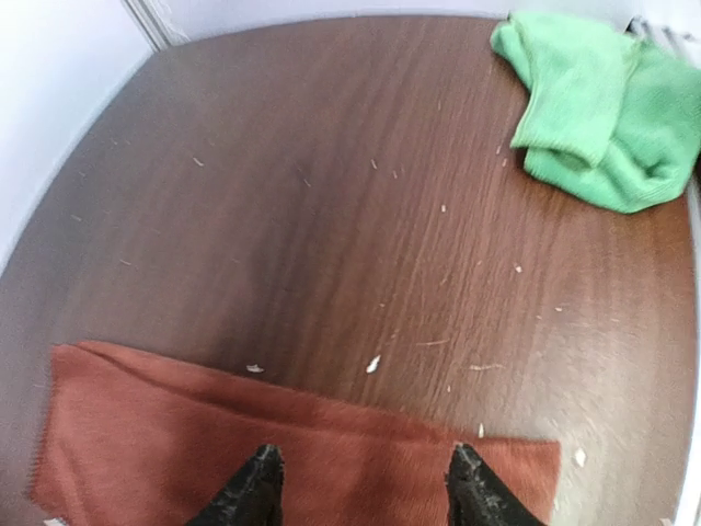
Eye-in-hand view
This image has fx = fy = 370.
Toward the rust-brown terry cloth towel near (149, 432) in the image: is the green towel near (609, 128) moved up or down? -> down
If the rust-brown terry cloth towel near (149, 432) stays put, which way does the green towel near (609, 128) go to reach it, right or left? -> left
